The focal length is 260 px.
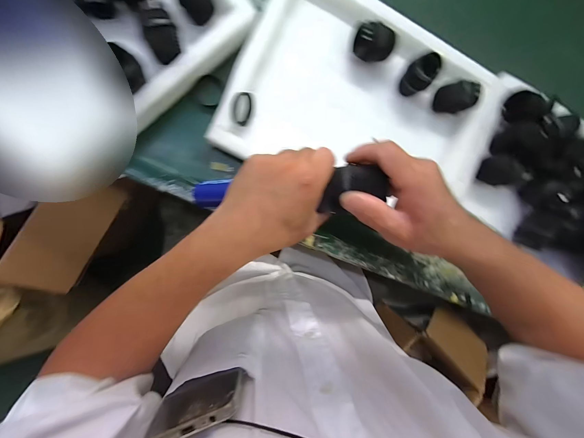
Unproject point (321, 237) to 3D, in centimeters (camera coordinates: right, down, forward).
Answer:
(4.6, 2.9, 40.9)

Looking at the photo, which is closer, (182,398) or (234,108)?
(182,398)

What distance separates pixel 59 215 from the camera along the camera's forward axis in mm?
544

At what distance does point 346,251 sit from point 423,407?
0.752ft

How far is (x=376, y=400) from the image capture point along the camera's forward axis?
22.1 cm

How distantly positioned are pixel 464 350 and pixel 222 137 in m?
0.686

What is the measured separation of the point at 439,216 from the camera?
215mm

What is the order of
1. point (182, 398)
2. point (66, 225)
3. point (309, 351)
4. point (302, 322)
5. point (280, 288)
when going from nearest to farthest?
point (182, 398) → point (309, 351) → point (302, 322) → point (280, 288) → point (66, 225)

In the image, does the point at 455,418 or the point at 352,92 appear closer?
the point at 455,418

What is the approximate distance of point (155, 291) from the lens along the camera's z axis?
229mm

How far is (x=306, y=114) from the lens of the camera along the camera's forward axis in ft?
1.332

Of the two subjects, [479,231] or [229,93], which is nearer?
[479,231]

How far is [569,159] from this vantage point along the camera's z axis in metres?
0.401

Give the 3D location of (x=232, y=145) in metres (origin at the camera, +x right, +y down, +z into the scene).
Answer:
(-0.083, -0.101, 0.360)

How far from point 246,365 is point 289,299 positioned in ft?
0.407

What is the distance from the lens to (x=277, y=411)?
212mm

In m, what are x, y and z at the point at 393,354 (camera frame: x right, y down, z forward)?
(0.102, 0.135, 0.261)

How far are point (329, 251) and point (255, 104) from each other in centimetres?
24.6

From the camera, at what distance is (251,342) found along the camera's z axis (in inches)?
11.43

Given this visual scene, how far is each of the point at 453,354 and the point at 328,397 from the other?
0.555 meters

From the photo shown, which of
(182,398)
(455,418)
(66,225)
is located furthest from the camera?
(66,225)

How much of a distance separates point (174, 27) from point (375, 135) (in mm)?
316

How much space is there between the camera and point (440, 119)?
0.412m
